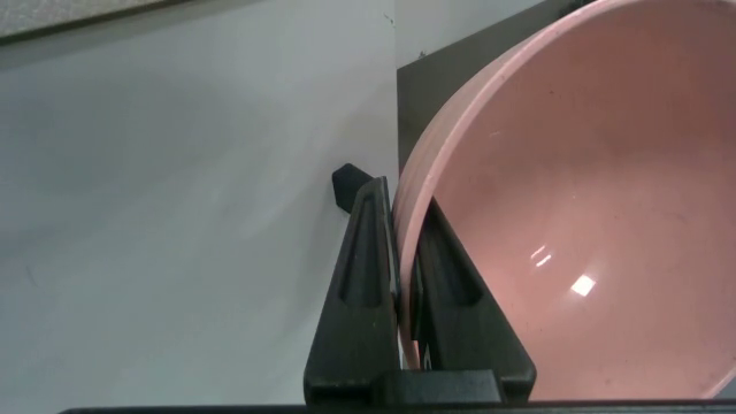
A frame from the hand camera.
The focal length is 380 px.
point (212, 232) distance to camera - 11.6 cm
farther one between point (204, 150) and point (366, 90) - point (366, 90)
point (8, 260) camera distance - 8.0 cm
nearest pick (point (392, 27), point (31, 294)) - point (31, 294)
depth to point (104, 106) - 8.0 cm
